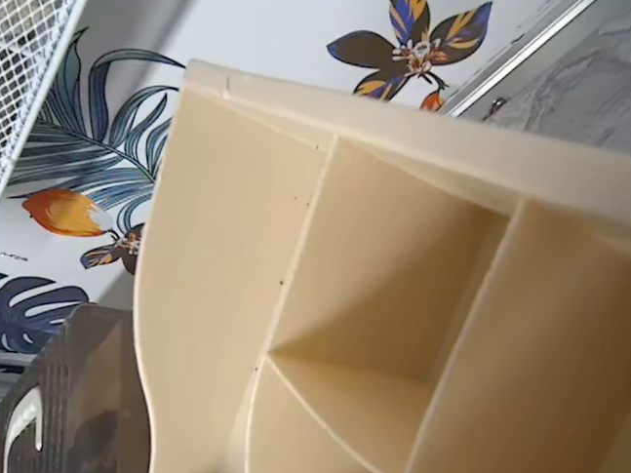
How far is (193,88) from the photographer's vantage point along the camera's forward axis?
21.2 cm

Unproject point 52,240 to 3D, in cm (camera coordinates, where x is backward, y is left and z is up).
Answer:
(-69.2, 27.6, -0.8)

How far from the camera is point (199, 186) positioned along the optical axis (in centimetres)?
22.3

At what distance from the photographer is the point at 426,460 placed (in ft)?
0.338

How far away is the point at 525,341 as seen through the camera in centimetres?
10.7

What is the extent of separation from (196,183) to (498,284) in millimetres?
140

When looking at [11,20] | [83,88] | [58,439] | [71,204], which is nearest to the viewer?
[11,20]

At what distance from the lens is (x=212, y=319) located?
0.237m

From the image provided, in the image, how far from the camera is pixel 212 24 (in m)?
0.501

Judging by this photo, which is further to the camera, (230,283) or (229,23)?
(229,23)

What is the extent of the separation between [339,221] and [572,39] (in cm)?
37.5

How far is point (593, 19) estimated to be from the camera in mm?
457

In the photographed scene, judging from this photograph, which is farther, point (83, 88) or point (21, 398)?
point (21, 398)

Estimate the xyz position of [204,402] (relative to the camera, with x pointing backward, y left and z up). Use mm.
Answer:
(-242, 43, -59)

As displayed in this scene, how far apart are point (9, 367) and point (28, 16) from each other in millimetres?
760

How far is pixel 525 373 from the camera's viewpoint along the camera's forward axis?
0.109 meters

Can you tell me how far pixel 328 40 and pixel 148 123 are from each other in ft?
0.541

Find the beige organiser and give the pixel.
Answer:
(565, 357)
